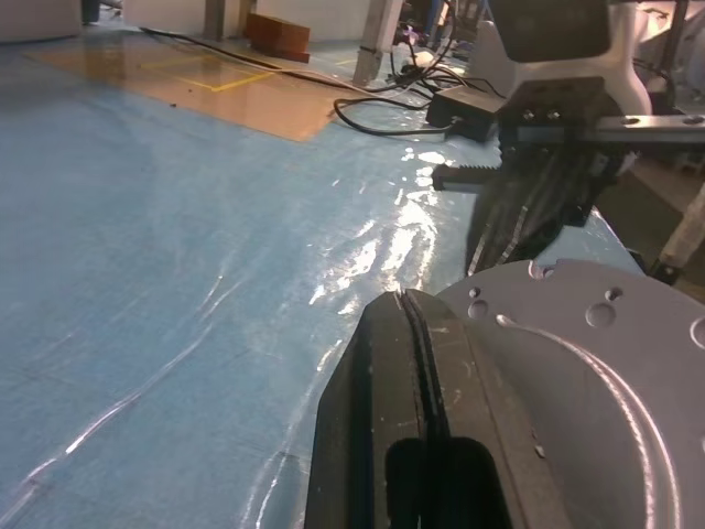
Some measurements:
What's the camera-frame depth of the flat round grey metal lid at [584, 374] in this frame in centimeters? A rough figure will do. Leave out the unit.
8
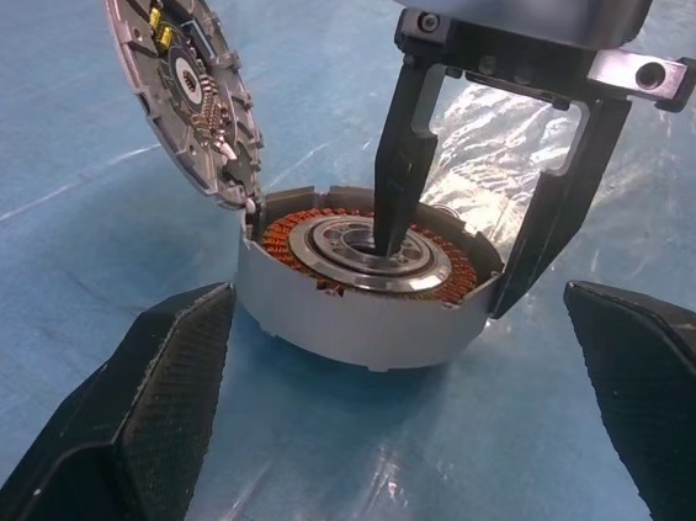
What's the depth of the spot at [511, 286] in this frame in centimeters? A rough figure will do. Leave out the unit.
15
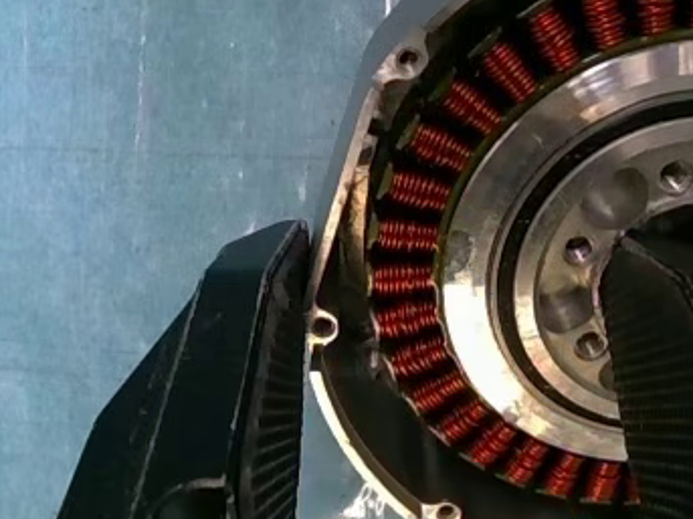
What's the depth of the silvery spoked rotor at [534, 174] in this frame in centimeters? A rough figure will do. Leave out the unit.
9
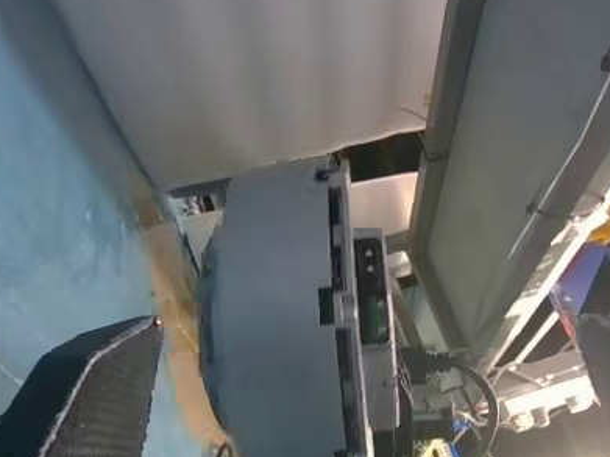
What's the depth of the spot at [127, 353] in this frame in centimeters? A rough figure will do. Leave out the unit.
9
